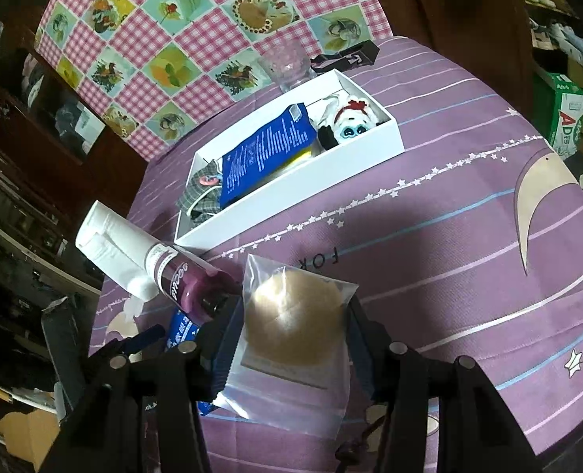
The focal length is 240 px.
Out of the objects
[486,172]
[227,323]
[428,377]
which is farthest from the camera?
[486,172]

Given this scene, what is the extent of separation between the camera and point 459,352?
109 mm

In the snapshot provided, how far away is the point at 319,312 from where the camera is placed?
0.362ft

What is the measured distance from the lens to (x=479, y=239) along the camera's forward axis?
0.134 m

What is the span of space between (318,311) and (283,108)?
0.327 metres

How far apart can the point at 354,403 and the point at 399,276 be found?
0.304 feet

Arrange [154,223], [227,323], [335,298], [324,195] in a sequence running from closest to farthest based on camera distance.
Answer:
[227,323], [335,298], [324,195], [154,223]

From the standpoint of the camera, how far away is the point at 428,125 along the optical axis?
0.672 feet

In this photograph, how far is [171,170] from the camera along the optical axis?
0.537 meters

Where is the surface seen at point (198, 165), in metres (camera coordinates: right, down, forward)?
(-0.152, -0.117, 0.366)

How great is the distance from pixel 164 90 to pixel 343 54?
42.8 centimetres

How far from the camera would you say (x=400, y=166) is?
0.200 meters

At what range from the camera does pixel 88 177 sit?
68.2cm

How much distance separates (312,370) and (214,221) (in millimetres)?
183

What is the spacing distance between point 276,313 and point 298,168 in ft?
0.440

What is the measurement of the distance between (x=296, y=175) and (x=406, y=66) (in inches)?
11.16

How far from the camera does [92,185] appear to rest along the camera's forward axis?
2.362ft

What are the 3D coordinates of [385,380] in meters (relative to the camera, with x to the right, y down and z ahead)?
(0.030, 0.046, 0.063)

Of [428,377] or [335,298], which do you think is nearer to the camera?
[428,377]

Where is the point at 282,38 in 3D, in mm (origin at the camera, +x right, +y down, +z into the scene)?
(-18, -416, 384)

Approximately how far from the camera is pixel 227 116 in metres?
0.509

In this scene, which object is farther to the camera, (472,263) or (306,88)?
(306,88)

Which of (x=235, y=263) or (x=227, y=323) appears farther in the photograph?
(x=235, y=263)
